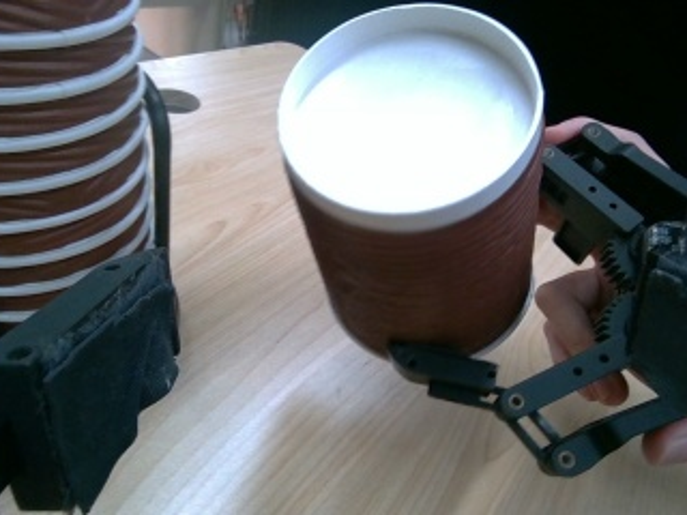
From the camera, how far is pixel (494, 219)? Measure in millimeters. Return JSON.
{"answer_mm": 116}
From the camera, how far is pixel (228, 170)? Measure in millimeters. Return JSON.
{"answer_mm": 378}
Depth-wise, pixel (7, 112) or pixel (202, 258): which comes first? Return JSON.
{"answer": "pixel (7, 112)"}
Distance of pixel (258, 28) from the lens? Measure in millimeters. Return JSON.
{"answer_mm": 1515}
